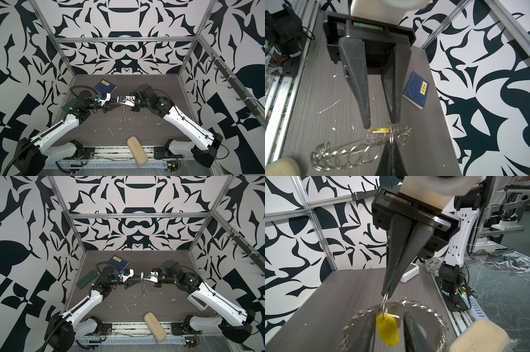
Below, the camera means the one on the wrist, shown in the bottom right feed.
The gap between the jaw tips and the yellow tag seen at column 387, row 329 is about 1.5 centimetres.
